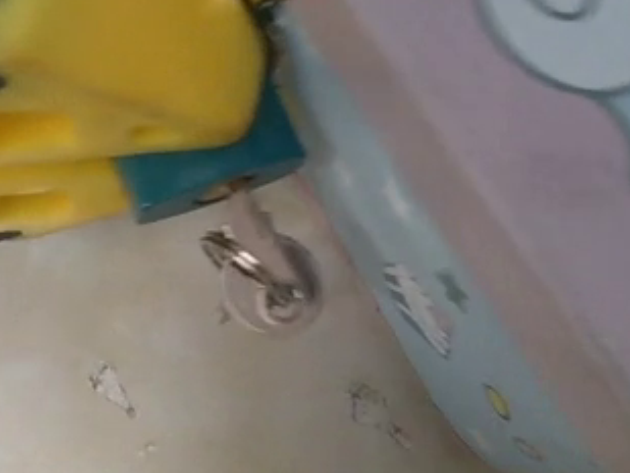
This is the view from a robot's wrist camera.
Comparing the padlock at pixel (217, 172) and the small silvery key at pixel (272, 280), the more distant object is the small silvery key.
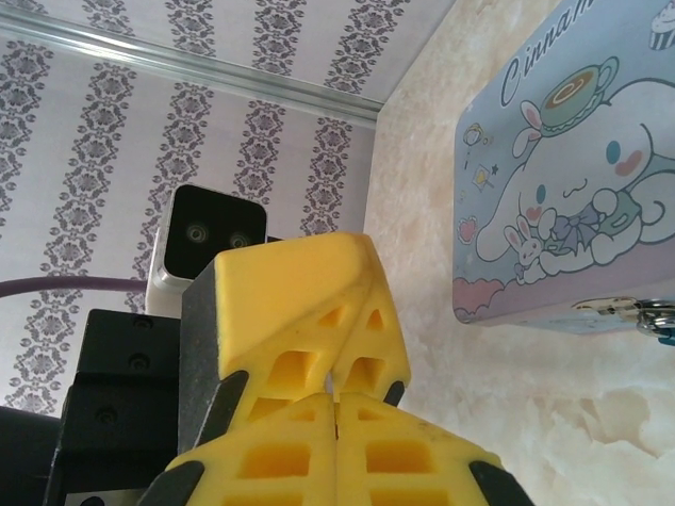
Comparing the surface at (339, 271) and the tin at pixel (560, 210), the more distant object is the tin at pixel (560, 210).
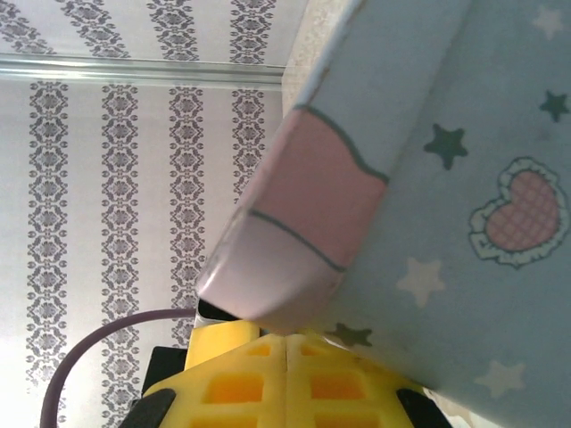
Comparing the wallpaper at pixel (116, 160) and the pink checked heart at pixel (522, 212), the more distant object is the wallpaper.
